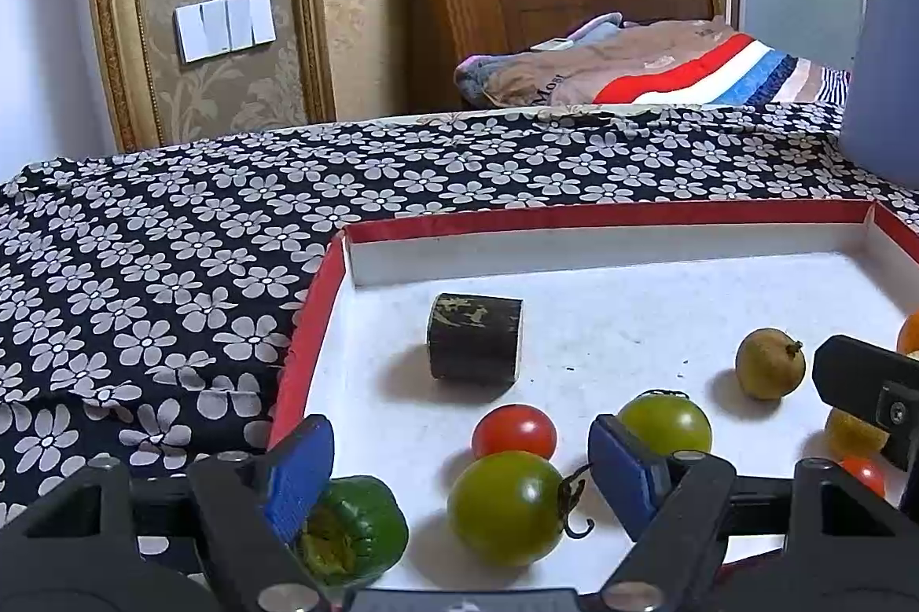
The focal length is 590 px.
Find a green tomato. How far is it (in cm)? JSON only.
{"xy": [505, 507], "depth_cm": 15.3}
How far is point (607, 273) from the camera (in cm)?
29.8
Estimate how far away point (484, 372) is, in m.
0.220
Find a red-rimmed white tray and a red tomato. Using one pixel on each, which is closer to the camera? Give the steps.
Red-rimmed white tray: pixel (311, 328), depth ≈ 22.3 cm
Red tomato: pixel (513, 430), depth ≈ 18.3 cm
Compare the depths: 18.3 < 22.3
Answer: red tomato
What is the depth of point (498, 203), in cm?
38.1
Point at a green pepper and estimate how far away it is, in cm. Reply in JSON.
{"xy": [358, 529], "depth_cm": 13.9}
